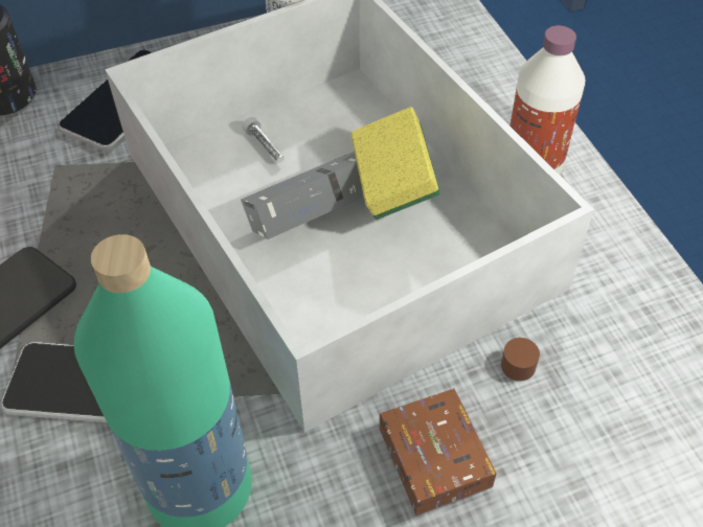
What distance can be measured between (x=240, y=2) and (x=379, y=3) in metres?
0.457

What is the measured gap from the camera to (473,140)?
90.2cm

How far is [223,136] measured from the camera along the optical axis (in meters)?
1.006

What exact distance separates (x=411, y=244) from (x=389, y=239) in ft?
0.076

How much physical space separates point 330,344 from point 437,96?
35.3cm

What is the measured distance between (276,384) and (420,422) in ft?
0.452

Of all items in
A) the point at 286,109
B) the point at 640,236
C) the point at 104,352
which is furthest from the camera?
the point at 286,109

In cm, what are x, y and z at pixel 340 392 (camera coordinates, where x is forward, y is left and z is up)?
(76.2, 0.9, -11.1)

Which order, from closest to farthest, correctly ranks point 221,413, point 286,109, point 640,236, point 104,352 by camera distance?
point 104,352 → point 221,413 → point 640,236 → point 286,109

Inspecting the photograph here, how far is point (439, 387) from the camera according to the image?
0.805 meters

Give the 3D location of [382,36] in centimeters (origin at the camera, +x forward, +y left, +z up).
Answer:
(98.5, -3.5, 25.4)

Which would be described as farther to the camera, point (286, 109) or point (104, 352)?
point (286, 109)

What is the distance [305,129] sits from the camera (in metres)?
1.012

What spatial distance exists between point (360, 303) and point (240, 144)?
257 mm

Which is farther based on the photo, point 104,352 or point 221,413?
point 221,413

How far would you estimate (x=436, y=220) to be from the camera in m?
0.925

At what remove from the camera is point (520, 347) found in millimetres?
802

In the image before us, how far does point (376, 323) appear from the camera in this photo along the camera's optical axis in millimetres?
711

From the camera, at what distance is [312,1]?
0.967 meters

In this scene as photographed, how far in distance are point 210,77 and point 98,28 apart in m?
0.426

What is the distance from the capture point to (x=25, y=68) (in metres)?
1.020

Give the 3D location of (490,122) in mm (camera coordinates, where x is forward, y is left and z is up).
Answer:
(858, -135, 137)
